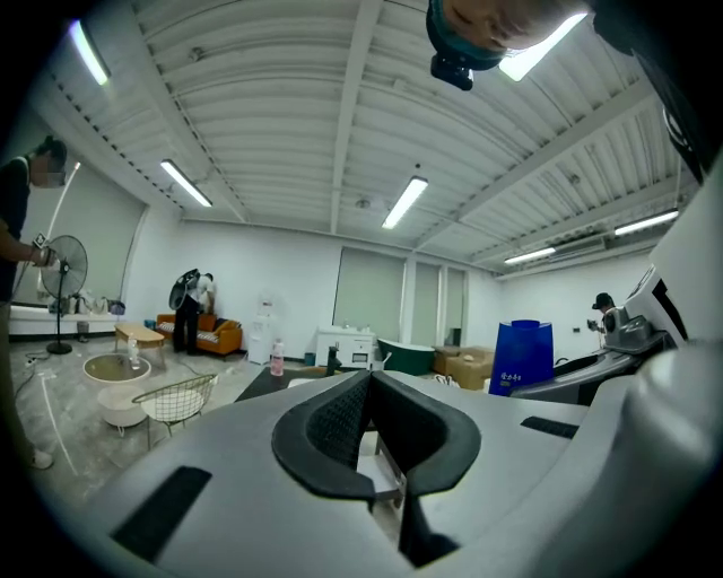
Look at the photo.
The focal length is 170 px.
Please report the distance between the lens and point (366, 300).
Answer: 3.588 m.
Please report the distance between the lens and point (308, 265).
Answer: 3.387 m.
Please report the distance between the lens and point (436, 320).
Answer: 3.907 m.
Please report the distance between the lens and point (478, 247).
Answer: 3.450 m.
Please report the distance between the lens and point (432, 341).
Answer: 3.827 m.
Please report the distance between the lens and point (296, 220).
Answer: 3.246 m.
